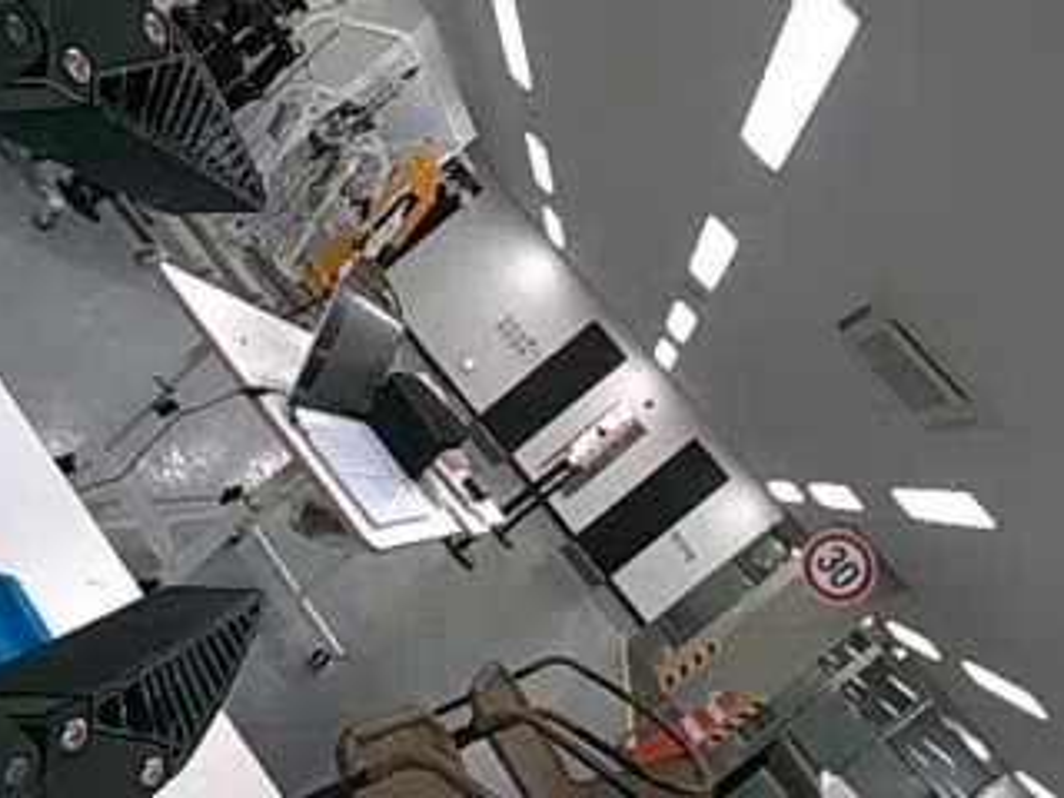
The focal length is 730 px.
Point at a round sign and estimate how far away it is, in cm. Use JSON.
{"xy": [836, 560], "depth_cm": 450.8}
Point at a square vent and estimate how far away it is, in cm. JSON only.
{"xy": [906, 367], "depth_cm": 392.3}
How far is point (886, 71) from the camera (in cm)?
262.5
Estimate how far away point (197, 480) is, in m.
2.38
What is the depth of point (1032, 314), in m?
2.84
